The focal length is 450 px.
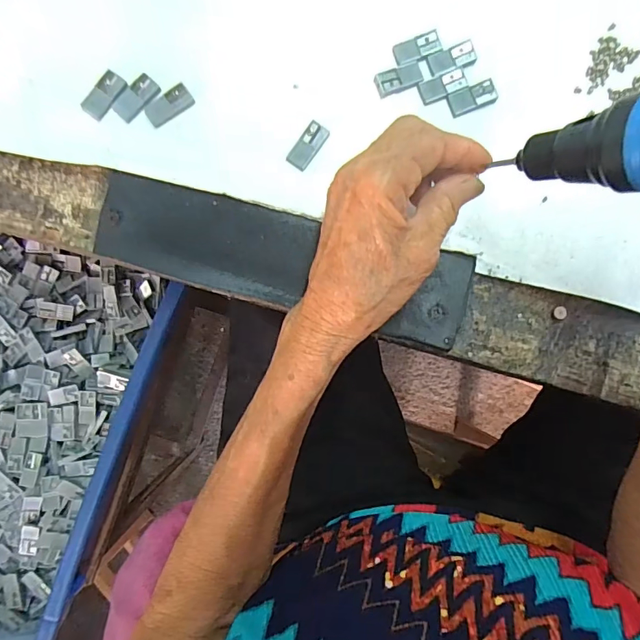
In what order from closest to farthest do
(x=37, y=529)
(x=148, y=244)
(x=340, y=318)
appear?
1. (x=340, y=318)
2. (x=148, y=244)
3. (x=37, y=529)

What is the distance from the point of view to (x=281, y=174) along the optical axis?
0.27 m

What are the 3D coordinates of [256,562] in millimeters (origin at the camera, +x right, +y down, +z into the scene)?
(-35, 134, 246)

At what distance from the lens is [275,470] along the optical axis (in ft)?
0.78

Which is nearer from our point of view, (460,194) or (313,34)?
(460,194)

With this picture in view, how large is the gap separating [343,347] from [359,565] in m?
0.14

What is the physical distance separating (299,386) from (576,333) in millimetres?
176

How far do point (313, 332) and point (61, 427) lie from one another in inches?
11.01

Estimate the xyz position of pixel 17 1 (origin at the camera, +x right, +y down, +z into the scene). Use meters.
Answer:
(-0.181, -0.190, 0.275)

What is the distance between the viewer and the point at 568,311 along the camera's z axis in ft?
0.91

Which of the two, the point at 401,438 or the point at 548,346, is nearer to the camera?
the point at 548,346

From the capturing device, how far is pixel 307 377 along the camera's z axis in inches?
8.66

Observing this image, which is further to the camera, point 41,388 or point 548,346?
point 41,388

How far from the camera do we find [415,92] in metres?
0.28

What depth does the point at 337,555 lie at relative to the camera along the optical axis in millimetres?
267

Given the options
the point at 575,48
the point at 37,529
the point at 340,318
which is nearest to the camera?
the point at 340,318

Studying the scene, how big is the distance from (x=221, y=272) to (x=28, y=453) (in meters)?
0.26

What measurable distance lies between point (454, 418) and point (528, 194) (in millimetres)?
736

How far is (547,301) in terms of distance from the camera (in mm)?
277

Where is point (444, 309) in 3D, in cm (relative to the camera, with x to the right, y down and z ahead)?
(7.2, -0.6, 26.2)

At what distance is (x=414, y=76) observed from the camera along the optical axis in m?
0.28

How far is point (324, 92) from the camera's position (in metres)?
0.28

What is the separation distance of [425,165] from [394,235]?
0.04 meters
